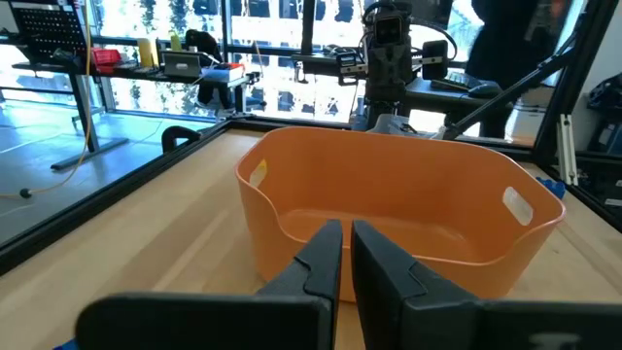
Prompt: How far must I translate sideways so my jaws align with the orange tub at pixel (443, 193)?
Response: Right: 158 mm.

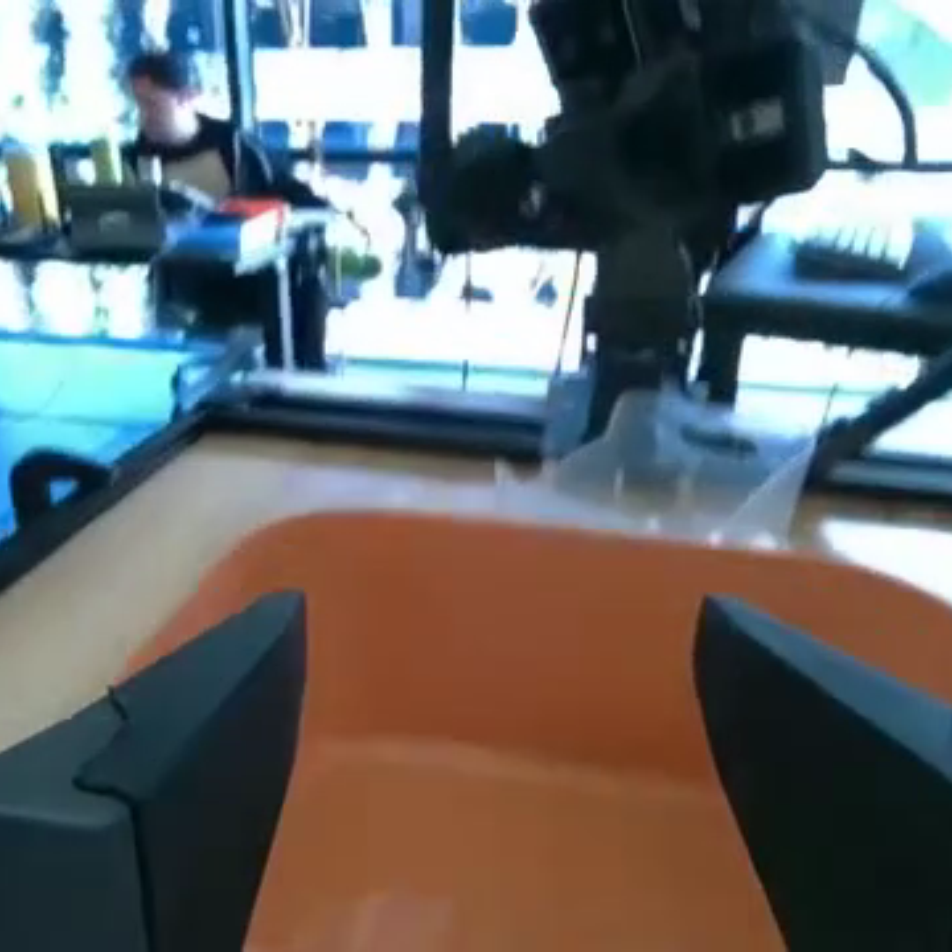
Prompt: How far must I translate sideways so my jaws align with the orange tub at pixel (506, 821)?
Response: Right: 27 mm.

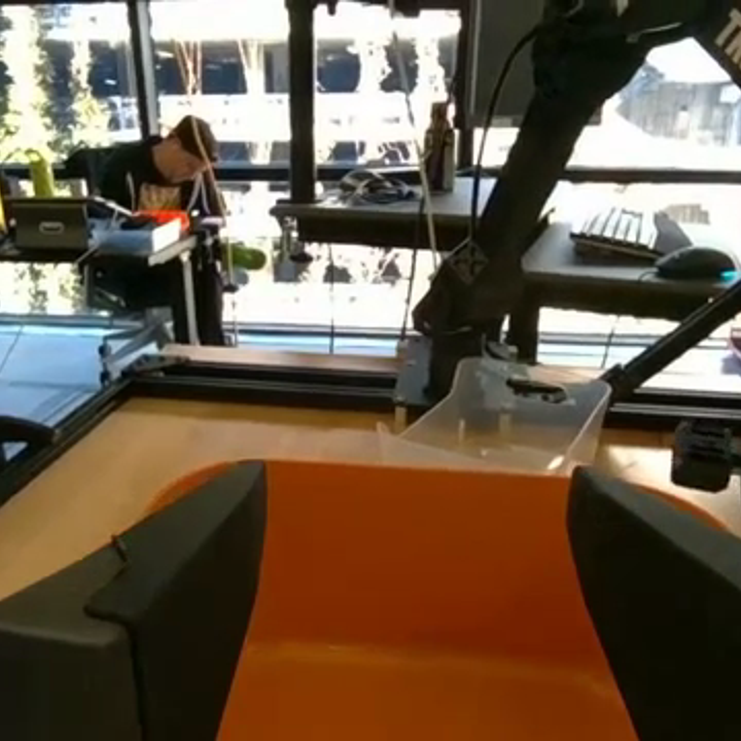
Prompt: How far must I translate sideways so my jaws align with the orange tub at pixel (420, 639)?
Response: Right: 29 mm.

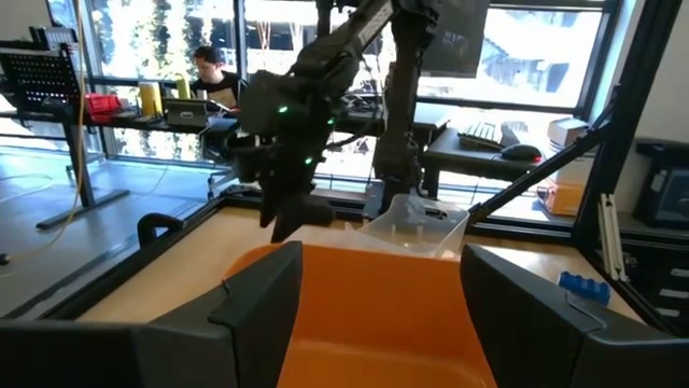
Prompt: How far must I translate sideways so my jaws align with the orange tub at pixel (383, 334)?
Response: Right: 29 mm.

